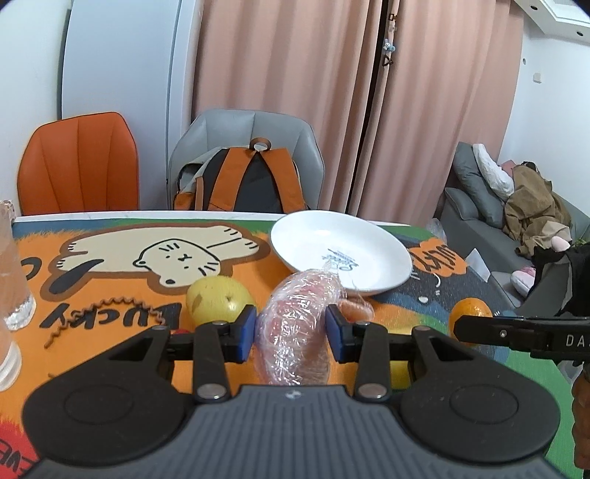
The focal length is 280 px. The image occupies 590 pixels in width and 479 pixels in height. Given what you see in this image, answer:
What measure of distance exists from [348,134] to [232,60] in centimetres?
77.3

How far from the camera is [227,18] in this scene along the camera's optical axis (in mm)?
1010

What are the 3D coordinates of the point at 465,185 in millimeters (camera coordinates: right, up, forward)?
(1325, 456, 1754)

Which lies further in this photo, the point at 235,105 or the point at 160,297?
the point at 235,105

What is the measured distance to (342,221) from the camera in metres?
0.45

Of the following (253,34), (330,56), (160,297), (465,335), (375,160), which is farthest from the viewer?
(375,160)

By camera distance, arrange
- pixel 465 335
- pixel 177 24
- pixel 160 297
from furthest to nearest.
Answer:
pixel 177 24, pixel 160 297, pixel 465 335

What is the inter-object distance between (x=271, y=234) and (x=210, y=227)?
0.432ft

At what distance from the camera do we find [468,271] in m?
0.44

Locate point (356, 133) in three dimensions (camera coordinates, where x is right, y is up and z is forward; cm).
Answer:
(37.5, 65.0, 146.2)

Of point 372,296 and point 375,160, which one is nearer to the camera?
point 372,296

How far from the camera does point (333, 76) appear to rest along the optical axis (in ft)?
4.27

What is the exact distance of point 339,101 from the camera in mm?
1373

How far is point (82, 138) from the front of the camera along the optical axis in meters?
0.70

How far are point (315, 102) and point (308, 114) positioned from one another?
7.8 cm

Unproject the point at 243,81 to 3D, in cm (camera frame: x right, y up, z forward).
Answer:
(-25.0, 86.0, 123.5)

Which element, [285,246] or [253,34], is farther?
[253,34]

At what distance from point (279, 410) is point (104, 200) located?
40.24 inches

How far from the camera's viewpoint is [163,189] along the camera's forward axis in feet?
3.22

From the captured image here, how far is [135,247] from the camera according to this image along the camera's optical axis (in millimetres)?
355

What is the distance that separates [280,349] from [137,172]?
0.91 m

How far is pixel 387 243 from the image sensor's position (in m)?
0.41

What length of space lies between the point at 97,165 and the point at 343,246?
870mm
